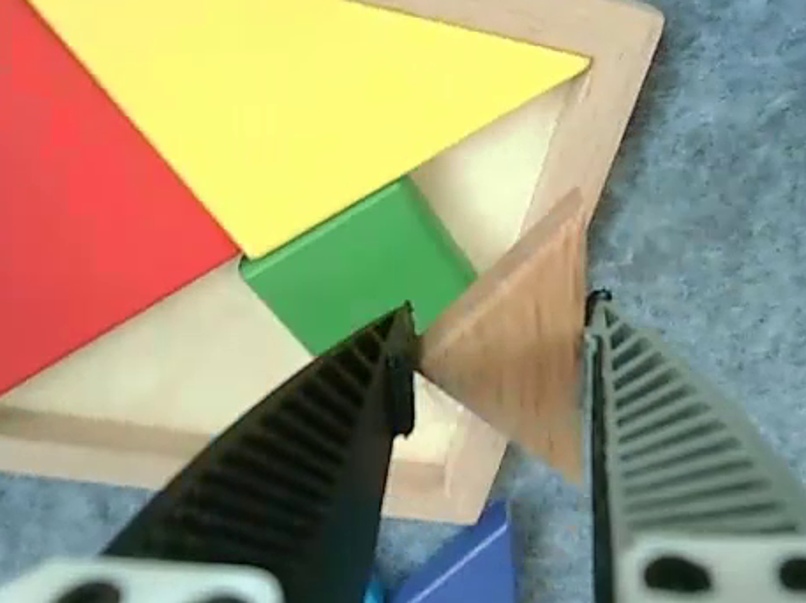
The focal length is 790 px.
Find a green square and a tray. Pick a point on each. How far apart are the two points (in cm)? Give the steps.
Green square: at (362, 263), depth: about 14.6 cm
Tray: at (612, 92), depth: about 13.4 cm
Gap in the image plane: about 5.3 cm
Depth gap = 14.6 - 13.4 = 1.2 cm
Distance = sqrt(gap in the image plane^2 + depth gap^2) = sqrt(5.3^2 + 1.2^2) = 5.4 cm
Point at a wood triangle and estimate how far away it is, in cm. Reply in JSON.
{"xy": [522, 365], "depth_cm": 12.1}
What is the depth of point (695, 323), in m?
0.17
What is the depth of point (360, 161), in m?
0.14
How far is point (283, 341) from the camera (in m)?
0.16
